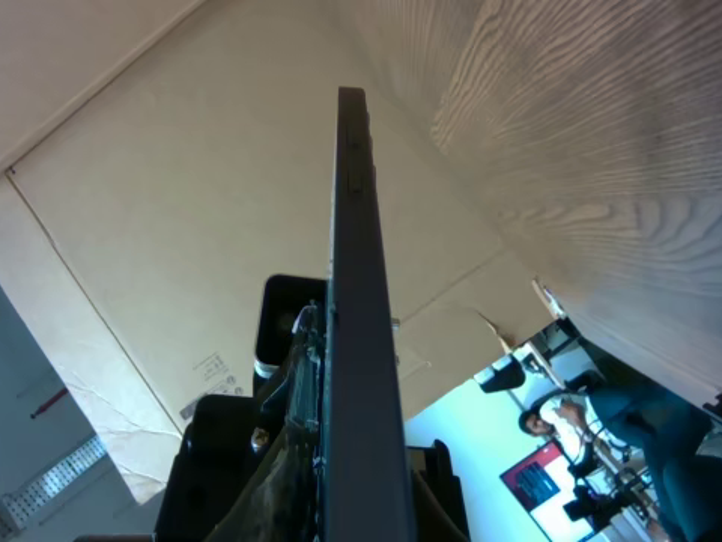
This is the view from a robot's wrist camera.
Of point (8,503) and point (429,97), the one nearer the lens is point (429,97).
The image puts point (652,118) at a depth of 24.7cm.
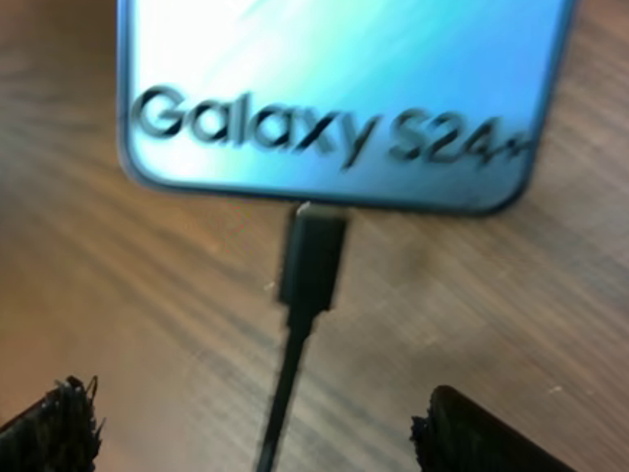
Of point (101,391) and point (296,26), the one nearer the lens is point (296,26).
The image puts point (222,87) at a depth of 8.3cm.
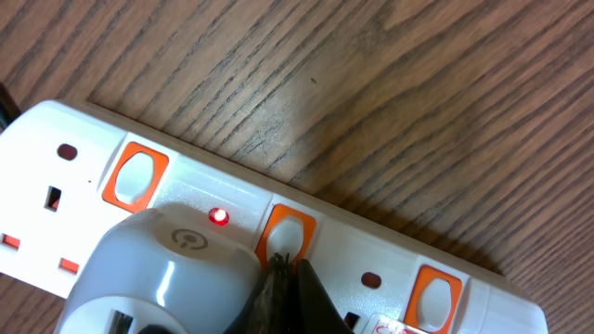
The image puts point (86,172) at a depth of 10.2cm.
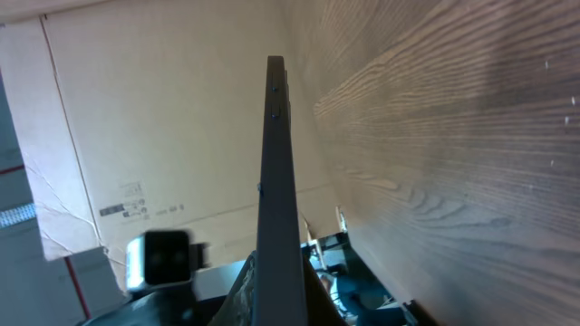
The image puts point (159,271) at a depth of 21.9cm.
